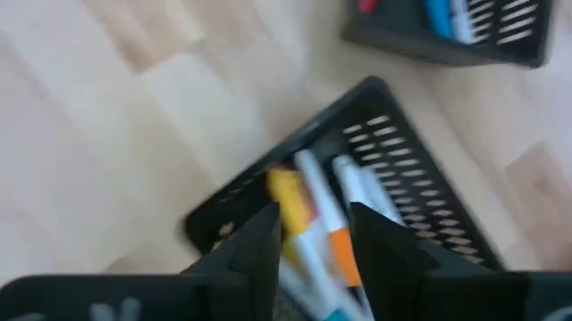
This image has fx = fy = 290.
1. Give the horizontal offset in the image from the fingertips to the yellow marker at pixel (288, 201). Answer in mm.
left by 10
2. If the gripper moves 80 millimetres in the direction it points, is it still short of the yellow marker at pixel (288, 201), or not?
No
